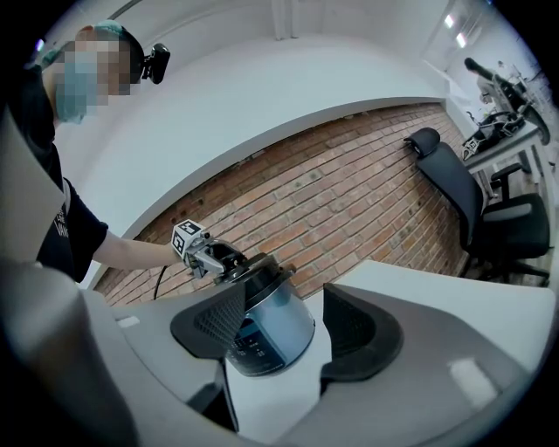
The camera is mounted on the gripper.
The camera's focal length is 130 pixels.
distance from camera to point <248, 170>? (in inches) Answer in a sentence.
Point <248, 170> has a depth from the camera of 24.0 in.
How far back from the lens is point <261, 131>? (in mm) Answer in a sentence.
The z-distance from the camera to point <261, 131> is 480 mm.
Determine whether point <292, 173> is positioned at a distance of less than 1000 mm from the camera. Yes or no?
Yes
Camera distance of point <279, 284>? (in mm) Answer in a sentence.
The estimated depth of point <279, 284> from the camera is 263 mm.
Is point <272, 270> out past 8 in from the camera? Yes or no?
Yes
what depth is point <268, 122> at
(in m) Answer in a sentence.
Seen from the camera, point <268, 122> lies at a depth of 0.485 m.
